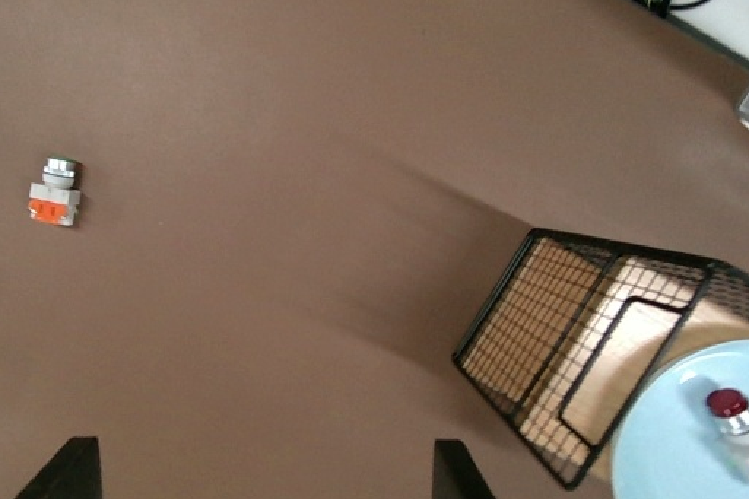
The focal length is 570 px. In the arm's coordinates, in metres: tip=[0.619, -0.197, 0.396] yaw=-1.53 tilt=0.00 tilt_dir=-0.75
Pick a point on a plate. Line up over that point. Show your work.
Plate: at (682, 495)
Spot straight below the gripper: (291, 285)
Gap right in the picture ≈ 0.290 m
Gap up in the picture ≈ -0.142 m
Picture right, in the arm's axes = (cos(yaw), sin(yaw)) = (cos(-1.53), sin(-1.53)) = (0.041, -0.999)
Picture up, in the arm's axes = (-sin(yaw), cos(yaw)) = (0.999, 0.041)
Move = gap right * picture right + gap up * picture up = 0.290 * (0.041, -0.999) + (-0.142) * (0.999, 0.041) = (-0.130, -0.296) m
Goal = tip + move = (0.619, -0.197) + (-0.130, -0.296) = (0.489, -0.493) m
Length of the move = sqrt((-0.130)^2 + (-0.296)^2) = 0.323 m
Lined up before the move (within 0.02 m)? 0.323 >= 0.02, so no
